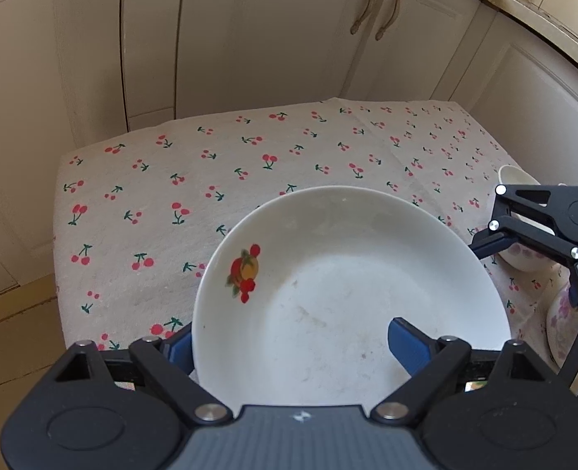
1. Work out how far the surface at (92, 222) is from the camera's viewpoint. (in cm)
17.5 centimeters
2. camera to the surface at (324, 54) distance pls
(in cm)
53.5 centimeters
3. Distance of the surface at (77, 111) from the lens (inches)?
14.4 inches
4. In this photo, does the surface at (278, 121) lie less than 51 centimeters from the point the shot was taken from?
yes
